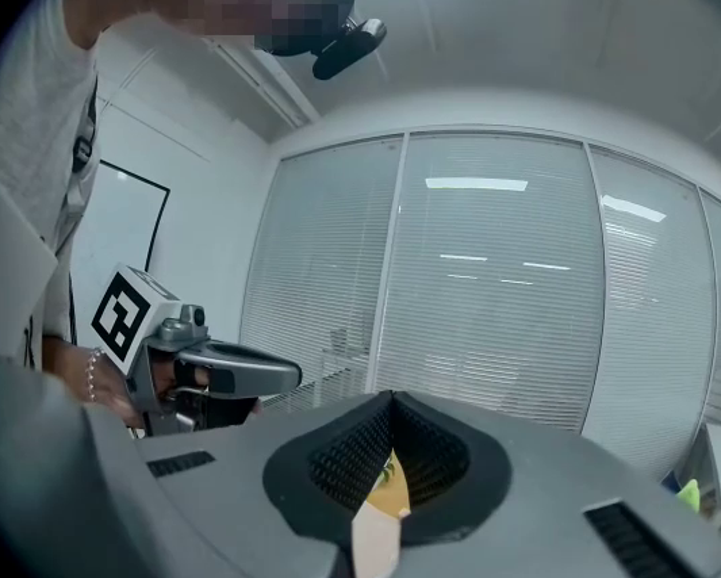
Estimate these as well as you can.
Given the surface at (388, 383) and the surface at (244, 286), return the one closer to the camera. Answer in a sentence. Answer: Comparing the surface at (388, 383) and the surface at (244, 286), the smaller distance from the camera belongs to the surface at (388, 383).
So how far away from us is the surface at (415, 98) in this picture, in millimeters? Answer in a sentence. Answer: The surface at (415, 98) appears at a camera distance of 1137 mm.
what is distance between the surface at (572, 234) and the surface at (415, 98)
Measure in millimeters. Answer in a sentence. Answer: Between the surface at (572, 234) and the surface at (415, 98), the distance is 1413 mm.
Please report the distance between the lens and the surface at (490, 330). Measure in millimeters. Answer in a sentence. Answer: The photo places the surface at (490, 330) at a depth of 827 mm.
